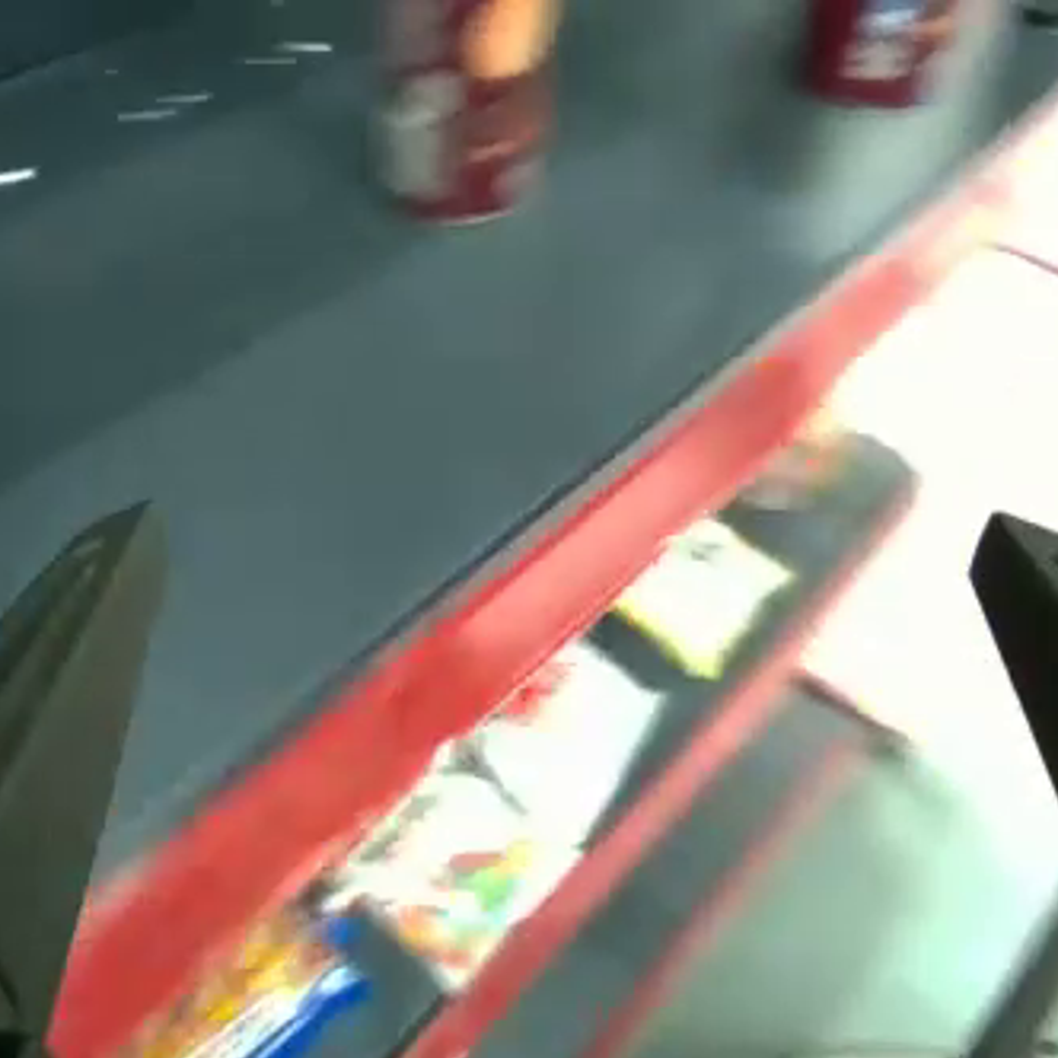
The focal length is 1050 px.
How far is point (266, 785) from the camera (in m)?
0.276
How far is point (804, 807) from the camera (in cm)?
117.6
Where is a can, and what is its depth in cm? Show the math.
Position in the image: (871, 58)
Endpoints: (807, 54), (944, 54)
Apparent size = 944 - 807 = 137 px
Physical size ≈ 5.8 cm
Depth = focal length · physical size / apparent size = 1050 · 5.8 / 137 = 44.5 cm
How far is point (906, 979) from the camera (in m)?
1.174
